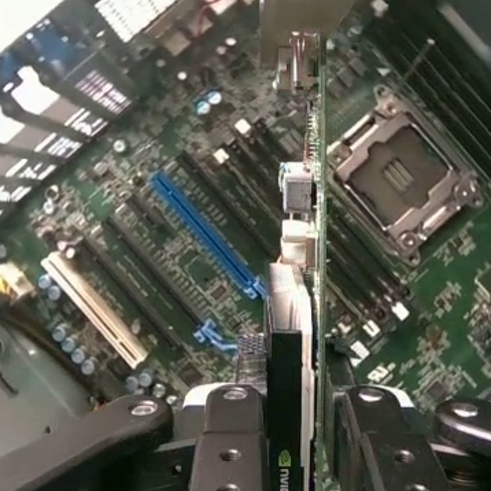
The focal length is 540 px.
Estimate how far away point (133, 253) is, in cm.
33.0
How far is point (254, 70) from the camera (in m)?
0.346
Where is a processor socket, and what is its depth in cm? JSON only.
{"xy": [401, 170], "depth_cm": 34.5}
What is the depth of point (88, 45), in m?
0.236
